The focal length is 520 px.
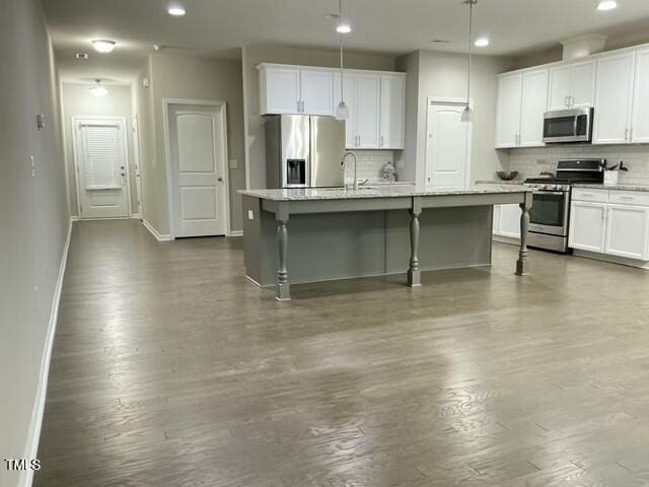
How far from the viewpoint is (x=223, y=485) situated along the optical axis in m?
1.89

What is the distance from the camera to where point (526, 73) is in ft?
24.3

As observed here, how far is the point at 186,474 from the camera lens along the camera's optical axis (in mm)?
1962

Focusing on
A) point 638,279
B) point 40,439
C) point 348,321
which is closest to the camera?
point 40,439

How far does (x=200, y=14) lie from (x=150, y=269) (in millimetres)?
2798

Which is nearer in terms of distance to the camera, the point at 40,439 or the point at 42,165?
the point at 40,439

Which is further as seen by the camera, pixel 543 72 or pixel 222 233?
pixel 222 233

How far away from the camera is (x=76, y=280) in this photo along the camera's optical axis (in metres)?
5.25

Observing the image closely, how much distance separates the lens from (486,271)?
5.62 meters

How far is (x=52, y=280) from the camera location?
161 inches

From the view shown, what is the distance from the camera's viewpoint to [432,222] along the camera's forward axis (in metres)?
5.61

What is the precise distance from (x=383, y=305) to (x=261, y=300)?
3.43 feet

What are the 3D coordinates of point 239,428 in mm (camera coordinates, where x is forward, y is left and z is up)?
(2307, 376, -823)

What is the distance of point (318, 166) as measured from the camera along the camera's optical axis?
7035mm

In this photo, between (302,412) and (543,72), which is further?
(543,72)

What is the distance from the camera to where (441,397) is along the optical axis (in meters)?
2.62

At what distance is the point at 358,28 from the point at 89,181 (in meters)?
7.24

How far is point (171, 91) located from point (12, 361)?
261 inches

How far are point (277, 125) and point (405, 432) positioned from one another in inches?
206

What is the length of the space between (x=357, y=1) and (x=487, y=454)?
14.7 feet

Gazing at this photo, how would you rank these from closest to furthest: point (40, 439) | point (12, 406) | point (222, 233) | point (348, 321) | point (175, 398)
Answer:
1. point (12, 406)
2. point (40, 439)
3. point (175, 398)
4. point (348, 321)
5. point (222, 233)

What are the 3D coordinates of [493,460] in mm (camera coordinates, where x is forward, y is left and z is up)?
(2061, -671, -860)

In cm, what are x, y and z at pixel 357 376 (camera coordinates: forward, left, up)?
(286, -18, -74)
